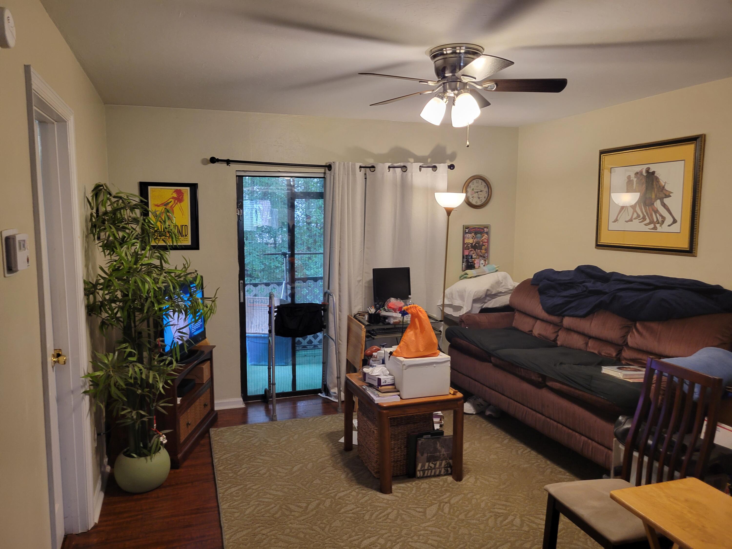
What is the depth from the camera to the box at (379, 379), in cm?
332.4
